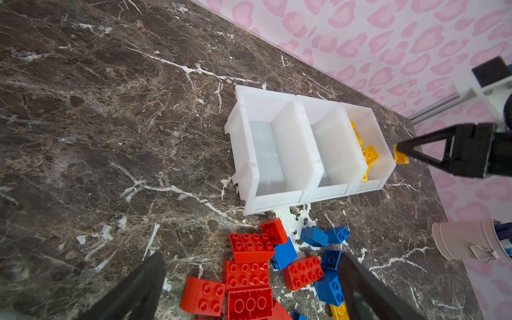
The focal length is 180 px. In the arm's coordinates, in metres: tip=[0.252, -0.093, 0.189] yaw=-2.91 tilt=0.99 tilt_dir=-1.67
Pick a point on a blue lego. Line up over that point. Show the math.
Blue lego: pixel (285, 256)
Going straight down, the gripper lands at: (191, 255)
Offset right in the image ≈ 0.141 m
Offset up in the image ≈ -0.002 m
Image right, in the arm's axes = (cos(yaw), sin(yaw)) = (cos(-2.91), sin(-2.91)) = (-0.973, -0.230)
Image up, in the arm's axes = (-sin(yaw), cos(yaw)) = (0.230, -0.973)
Move = offset right × image right + offset up × image up = 0.141 × (-0.973, -0.230) + (-0.002) × (0.230, -0.973) = (-0.138, -0.030) m
Target = tip + move = (0.252, -0.093) + (-0.138, -0.030) = (0.114, -0.123) m
Length of the move = √((-0.138)² + (-0.030)²) = 0.141 m
Lined up already (within 0.02 m)? 0.141 ≥ 0.02, so no
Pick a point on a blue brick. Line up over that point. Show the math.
Blue brick: pixel (328, 288)
Going straight down, the gripper lands at: (191, 255)
Offset right in the image ≈ 0.206 m
Offset up in the image ≈ -0.046 m
Image right, in the arm's axes = (cos(yaw), sin(yaw)) = (cos(-2.91), sin(-2.91)) = (-0.973, -0.230)
Image up, in the arm's axes = (-sin(yaw), cos(yaw)) = (0.230, -0.973)
Move = offset right × image right + offset up × image up = 0.206 × (-0.973, -0.230) + (-0.046) × (0.230, -0.973) = (-0.211, -0.003) m
Target = tip + move = (0.252, -0.093) + (-0.211, -0.003) = (0.041, -0.096) m
Length of the move = √((-0.211)² + (-0.003)²) = 0.211 m
Lined up already (within 0.02 m)? 0.211 ≥ 0.02, so no
